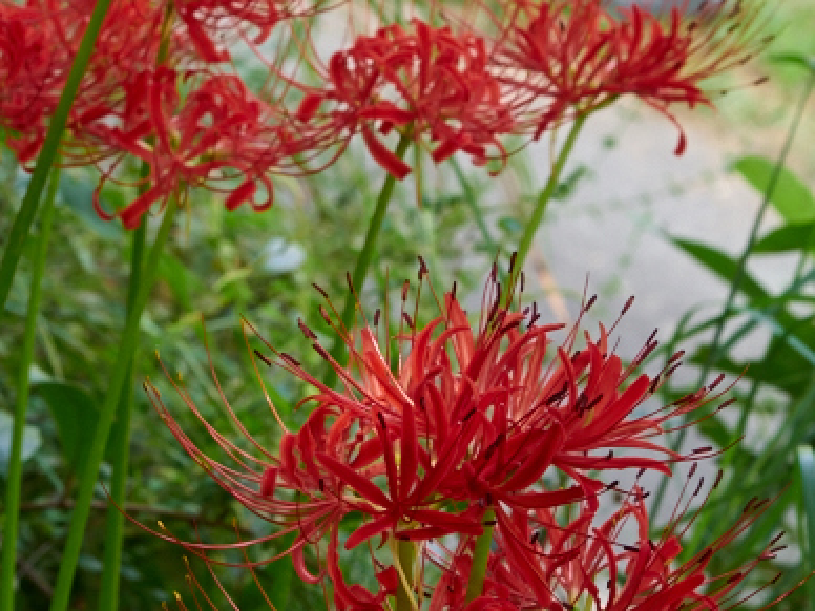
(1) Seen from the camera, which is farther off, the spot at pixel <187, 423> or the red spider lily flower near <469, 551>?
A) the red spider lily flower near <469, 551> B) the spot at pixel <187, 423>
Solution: B
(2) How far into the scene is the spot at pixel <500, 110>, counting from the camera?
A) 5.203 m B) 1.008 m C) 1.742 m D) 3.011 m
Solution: B
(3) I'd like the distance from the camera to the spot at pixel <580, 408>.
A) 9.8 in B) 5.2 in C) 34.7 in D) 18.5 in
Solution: C
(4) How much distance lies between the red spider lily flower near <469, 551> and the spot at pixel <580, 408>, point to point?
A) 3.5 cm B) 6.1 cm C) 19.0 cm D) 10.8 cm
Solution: B
